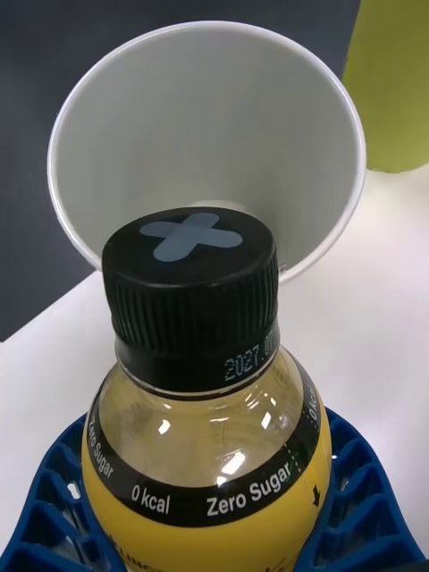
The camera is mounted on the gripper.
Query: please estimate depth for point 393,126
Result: The camera is 382 mm from point 393,126.
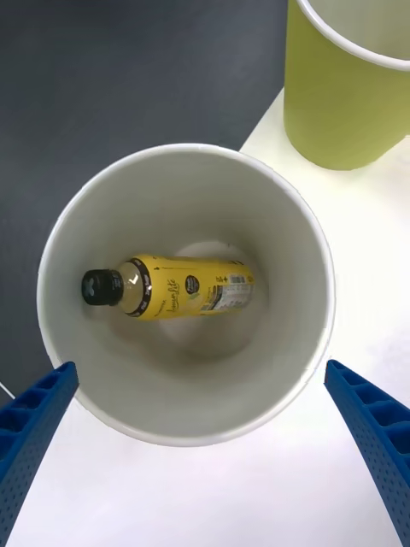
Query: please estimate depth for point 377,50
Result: The camera is 426 mm from point 377,50.
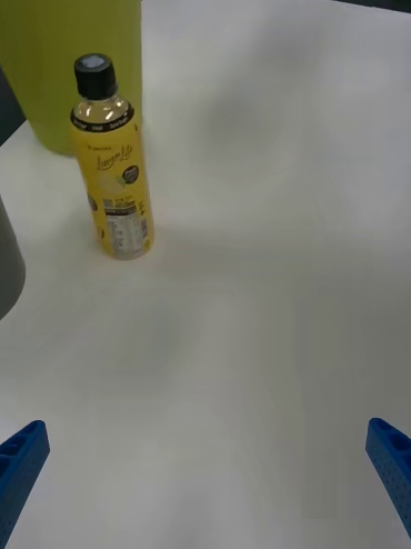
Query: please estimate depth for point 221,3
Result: The camera is 893 mm from point 221,3.
